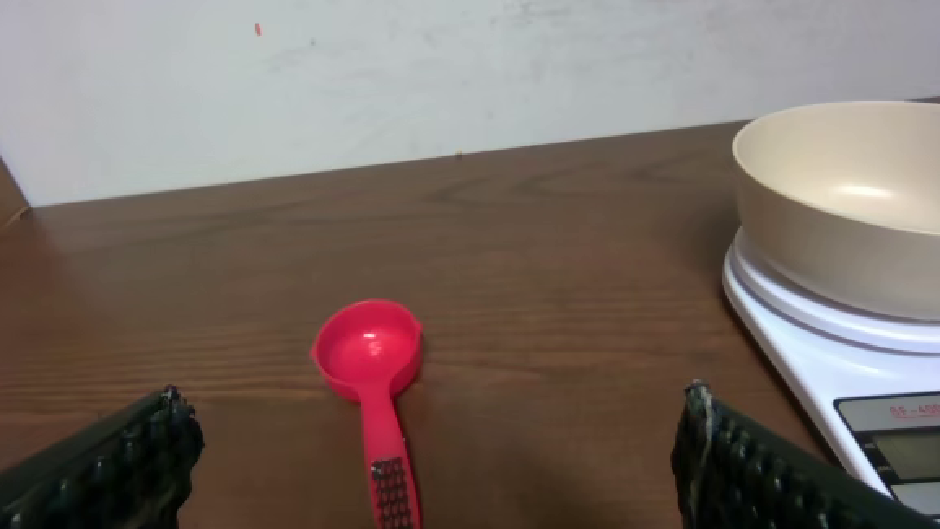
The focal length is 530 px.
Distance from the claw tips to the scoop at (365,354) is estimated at 25.3cm.
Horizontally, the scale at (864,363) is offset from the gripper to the right.
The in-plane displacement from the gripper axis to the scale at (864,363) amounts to 21.5cm right and 10.0cm down.
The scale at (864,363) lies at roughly 26.4cm from the camera.
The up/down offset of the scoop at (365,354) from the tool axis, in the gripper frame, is 14.4cm down.
